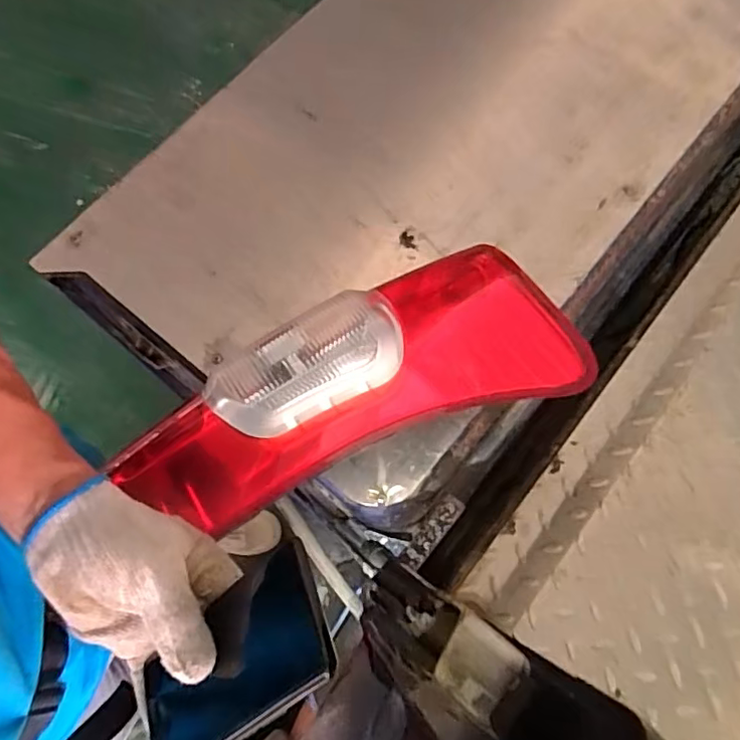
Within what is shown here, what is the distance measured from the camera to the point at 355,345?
48.9cm

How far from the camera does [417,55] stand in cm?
67.9

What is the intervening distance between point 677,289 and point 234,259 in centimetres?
47.9

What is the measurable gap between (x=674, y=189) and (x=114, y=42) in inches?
65.77

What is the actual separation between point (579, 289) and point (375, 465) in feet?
0.940

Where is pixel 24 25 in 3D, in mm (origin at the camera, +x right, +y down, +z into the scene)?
(-1023, -1020, 1705)

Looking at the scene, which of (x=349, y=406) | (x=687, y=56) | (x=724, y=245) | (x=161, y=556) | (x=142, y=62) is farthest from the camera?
(x=142, y=62)

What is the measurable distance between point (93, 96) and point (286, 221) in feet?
4.437

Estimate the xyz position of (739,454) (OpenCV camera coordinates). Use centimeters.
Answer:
(35.3, 8.1, 55.1)

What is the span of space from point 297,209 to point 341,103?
0.488 feet

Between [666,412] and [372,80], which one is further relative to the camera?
[372,80]

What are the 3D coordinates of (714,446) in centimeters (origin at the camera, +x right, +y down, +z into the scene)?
(33.2, 7.4, 55.5)

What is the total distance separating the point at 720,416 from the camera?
1.858 feet

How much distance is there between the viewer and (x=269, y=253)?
2.093 feet

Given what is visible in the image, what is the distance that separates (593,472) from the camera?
1.838ft

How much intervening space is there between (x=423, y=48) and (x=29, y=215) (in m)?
1.250

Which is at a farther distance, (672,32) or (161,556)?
(672,32)

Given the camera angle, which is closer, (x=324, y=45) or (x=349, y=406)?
(x=349, y=406)

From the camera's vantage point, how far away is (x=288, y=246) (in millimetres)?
641

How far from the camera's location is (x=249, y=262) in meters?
0.634

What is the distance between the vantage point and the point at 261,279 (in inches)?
24.65

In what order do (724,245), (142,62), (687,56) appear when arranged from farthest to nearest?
(142,62), (687,56), (724,245)

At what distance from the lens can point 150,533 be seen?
13.31 inches
